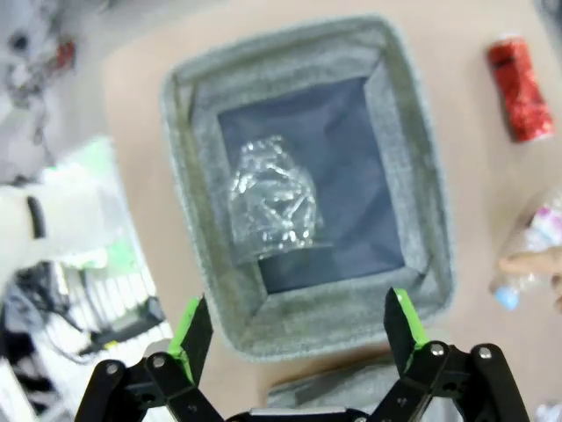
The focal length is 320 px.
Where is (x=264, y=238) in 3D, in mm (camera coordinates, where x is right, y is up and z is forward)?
(-15, -21, 342)

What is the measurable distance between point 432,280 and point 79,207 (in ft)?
1.588

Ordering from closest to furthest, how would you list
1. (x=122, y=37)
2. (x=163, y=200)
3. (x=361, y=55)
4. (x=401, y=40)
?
1. (x=401, y=40)
2. (x=361, y=55)
3. (x=163, y=200)
4. (x=122, y=37)

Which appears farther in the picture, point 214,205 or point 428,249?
point 214,205

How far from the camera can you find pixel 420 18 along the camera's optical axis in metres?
0.299

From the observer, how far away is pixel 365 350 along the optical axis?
34.7 cm

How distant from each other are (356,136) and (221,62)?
154mm

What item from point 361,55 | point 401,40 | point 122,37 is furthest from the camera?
point 122,37

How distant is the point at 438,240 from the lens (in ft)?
0.878

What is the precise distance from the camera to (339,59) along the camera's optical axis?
11.85 inches

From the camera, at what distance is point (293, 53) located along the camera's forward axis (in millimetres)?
292

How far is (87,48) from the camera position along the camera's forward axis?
126.7cm

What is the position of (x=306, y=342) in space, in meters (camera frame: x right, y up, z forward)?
(0.026, -0.114, 0.284)

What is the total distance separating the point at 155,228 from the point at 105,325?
305mm

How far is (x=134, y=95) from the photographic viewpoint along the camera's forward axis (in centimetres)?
34.8

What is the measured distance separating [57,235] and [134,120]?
0.648 ft

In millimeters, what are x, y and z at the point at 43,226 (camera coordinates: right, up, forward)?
(-310, -9, 343)

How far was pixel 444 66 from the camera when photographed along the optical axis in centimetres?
30.3

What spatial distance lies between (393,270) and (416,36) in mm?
266

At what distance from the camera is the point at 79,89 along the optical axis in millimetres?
1297

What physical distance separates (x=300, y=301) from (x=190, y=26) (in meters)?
0.345

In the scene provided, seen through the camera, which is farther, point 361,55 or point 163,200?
point 163,200

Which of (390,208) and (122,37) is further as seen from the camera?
(122,37)
